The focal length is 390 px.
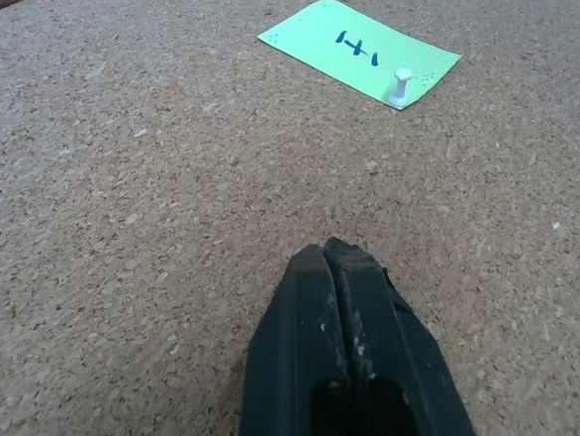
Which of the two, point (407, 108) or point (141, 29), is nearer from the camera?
point (407, 108)

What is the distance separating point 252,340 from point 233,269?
0.031 m

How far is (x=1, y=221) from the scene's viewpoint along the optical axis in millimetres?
107

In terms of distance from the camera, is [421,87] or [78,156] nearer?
[78,156]

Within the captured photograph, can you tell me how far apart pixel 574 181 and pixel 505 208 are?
0.031 meters

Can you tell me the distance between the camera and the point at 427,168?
0.417 feet

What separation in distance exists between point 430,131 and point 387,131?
0.61 inches

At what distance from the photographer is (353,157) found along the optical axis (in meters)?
0.129

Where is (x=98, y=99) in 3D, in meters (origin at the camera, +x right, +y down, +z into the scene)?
(-0.068, -0.042, 0.139)

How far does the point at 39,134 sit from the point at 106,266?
0.060 metres

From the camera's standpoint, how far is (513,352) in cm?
9.2

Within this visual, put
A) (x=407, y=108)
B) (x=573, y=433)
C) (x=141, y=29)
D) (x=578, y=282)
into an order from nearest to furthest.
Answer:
(x=573, y=433)
(x=578, y=282)
(x=407, y=108)
(x=141, y=29)

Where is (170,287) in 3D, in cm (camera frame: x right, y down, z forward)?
(-3.0, 1.8, 9.8)

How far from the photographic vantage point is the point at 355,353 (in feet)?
0.196

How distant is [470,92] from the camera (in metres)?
0.153

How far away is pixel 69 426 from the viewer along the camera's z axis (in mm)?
79

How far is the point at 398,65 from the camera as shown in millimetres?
161
